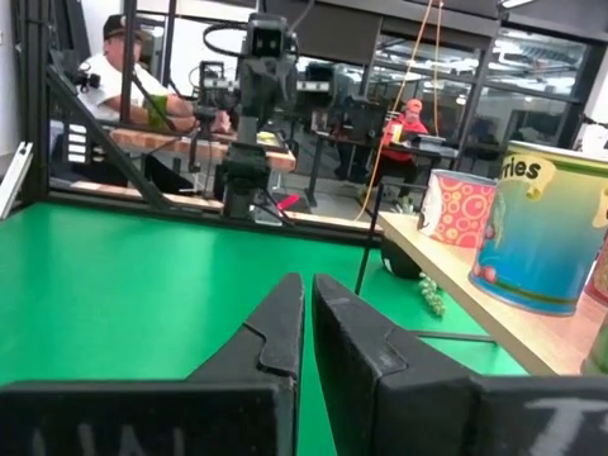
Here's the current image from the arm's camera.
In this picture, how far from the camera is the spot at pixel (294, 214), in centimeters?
94.1 centimeters
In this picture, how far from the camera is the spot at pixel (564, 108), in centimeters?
431.4 centimeters
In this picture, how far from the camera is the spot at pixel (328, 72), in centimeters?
56.8 centimeters
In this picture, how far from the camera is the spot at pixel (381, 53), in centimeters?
417.7 centimeters
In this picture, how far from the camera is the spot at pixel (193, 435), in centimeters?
3.5 centimeters
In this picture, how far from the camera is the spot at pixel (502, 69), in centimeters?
423.6 centimeters
